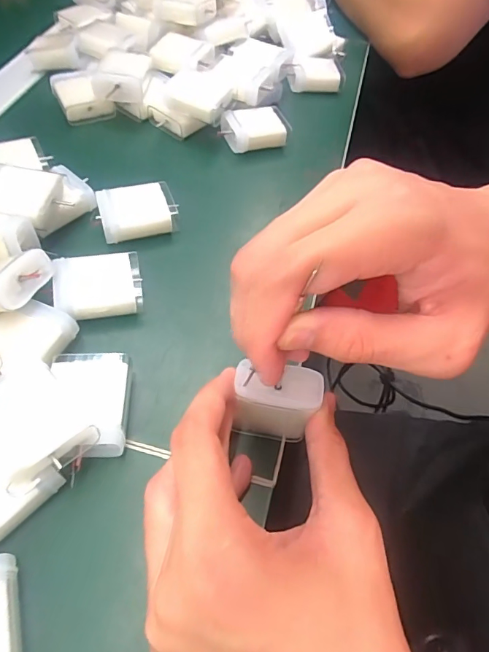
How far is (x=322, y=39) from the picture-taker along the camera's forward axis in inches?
17.48

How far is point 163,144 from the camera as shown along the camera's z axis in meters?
0.37

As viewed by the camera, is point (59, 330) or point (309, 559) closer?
point (309, 559)

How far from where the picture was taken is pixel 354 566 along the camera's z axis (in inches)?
6.16

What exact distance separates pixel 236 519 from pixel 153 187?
0.812ft

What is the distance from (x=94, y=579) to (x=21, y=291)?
0.15 m

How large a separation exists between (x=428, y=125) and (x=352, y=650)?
28.27 inches

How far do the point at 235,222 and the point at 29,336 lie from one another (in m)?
0.17

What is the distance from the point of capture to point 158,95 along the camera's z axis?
0.37 m

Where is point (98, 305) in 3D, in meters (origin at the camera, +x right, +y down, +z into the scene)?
(-0.087, -0.012, 0.257)

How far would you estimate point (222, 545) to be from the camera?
137mm

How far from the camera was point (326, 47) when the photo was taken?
0.44 meters

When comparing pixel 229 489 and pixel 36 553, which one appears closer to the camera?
pixel 229 489

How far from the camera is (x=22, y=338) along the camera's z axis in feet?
0.77

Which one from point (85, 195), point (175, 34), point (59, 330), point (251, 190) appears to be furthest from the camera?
point (175, 34)

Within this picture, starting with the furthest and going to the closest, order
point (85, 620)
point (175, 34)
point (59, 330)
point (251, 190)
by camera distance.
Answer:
point (175, 34), point (251, 190), point (59, 330), point (85, 620)

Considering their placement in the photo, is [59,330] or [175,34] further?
[175,34]

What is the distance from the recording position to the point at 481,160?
705 mm

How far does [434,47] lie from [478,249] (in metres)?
0.43

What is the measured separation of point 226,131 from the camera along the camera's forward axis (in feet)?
1.22

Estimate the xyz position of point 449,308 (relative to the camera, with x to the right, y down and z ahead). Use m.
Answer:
(0.075, -0.007, 0.160)

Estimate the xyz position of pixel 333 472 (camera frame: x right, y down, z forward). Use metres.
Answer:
(0.039, 0.063, 0.187)

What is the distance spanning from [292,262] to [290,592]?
0.347 feet
